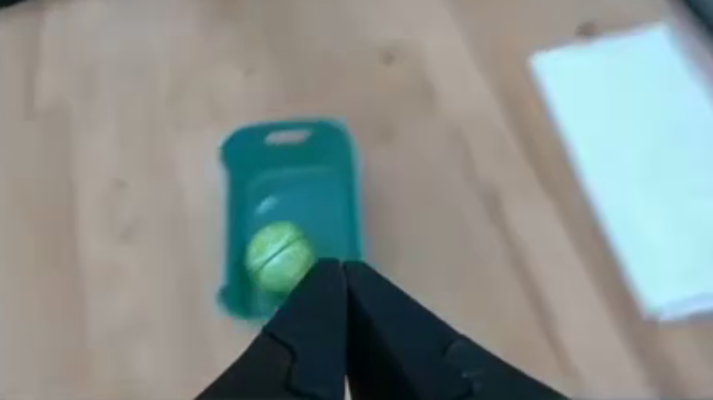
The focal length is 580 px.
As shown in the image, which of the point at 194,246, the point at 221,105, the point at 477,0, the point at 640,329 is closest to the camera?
the point at 640,329

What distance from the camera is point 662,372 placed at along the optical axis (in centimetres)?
40.9

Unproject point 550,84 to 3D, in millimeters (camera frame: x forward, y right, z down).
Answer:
(507, 163, -98)

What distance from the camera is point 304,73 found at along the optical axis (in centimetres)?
52.9

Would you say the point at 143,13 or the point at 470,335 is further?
the point at 143,13

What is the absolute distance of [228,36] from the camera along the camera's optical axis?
55.3 centimetres

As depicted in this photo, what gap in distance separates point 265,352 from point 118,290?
420 millimetres

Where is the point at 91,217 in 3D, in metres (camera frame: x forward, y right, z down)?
(0.473, -0.228, 0.015)

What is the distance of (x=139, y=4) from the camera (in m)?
0.58

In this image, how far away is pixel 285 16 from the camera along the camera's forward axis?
22.08 inches

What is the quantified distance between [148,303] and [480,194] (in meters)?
0.28

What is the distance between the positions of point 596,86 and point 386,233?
0.22 m

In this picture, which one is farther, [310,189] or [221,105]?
[221,105]

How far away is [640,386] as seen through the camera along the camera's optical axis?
40.6 centimetres

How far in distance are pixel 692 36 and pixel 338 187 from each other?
337 mm

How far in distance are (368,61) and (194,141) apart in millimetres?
175

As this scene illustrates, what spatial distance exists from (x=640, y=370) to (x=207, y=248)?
0.32m

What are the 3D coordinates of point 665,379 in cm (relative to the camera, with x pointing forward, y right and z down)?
(40.7, 20.4, 11.9)

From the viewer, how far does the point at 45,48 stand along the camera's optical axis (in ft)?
1.83

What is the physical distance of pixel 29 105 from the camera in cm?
52.7

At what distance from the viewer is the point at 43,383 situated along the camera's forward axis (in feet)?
1.36

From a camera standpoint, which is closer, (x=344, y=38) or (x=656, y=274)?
(x=656, y=274)

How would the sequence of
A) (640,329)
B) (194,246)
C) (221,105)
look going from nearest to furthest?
(640,329) < (194,246) < (221,105)
